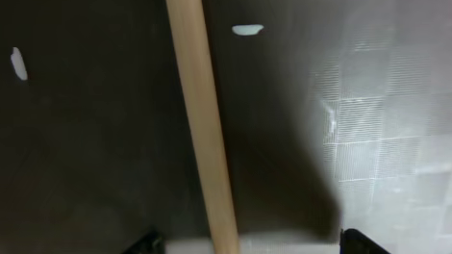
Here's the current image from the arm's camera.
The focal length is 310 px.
(1) What side-to-side motion aligns the claw with the white scrap @ (x=16, y=57), in cm?
Solution: 5.2 cm to the left
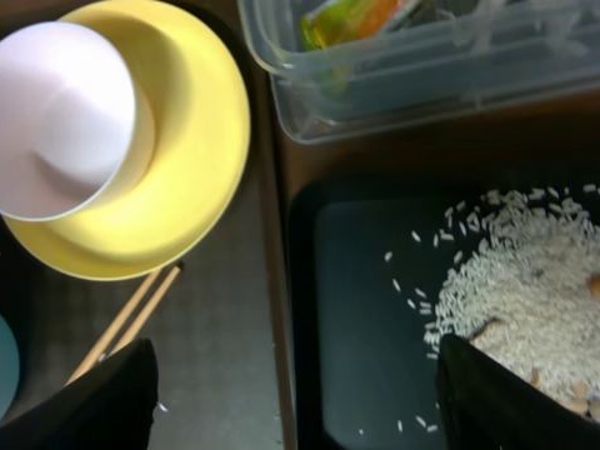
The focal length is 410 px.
(2) What side-to-side motion aligns the claw with the white bowl @ (x=55, y=118), in cm?
Solution: 16.5 cm to the left
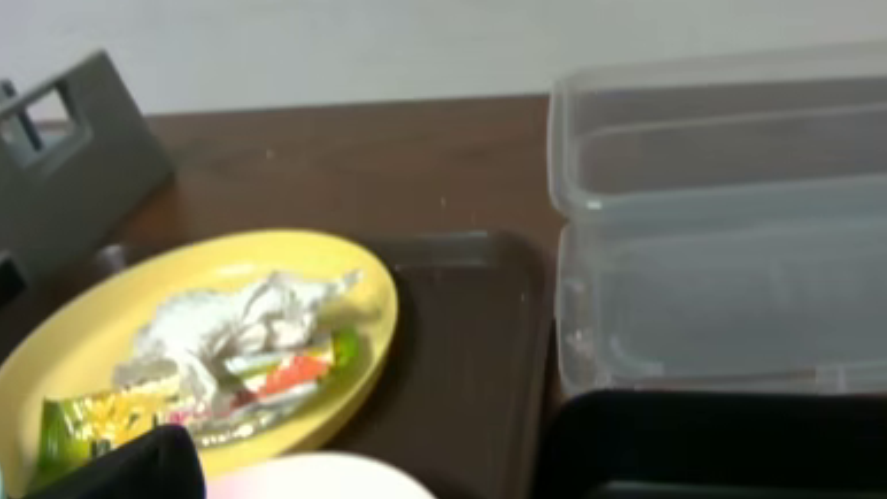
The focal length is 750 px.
(3) What side-to-side motion aligns the claw with the plate @ (x=58, y=366), in cm?
Solution: 24.3 cm to the left
